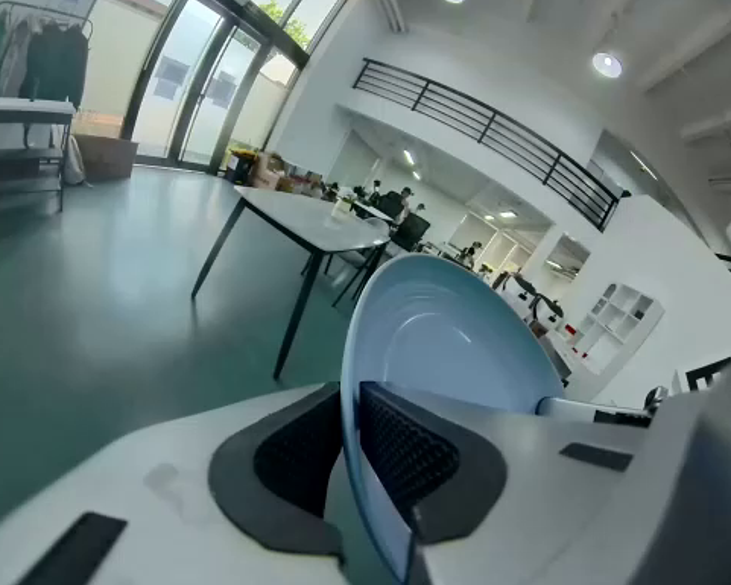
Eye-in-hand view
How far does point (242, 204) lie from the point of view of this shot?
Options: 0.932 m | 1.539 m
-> 0.932 m
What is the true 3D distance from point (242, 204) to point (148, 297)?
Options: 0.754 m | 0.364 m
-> 0.754 m
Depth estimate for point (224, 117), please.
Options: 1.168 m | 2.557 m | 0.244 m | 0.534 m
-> 2.557 m
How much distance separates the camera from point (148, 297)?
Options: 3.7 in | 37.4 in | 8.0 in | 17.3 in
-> 37.4 in
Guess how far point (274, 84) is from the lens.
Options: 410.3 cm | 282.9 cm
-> 282.9 cm
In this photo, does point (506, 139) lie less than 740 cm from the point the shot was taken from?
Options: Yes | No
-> Yes
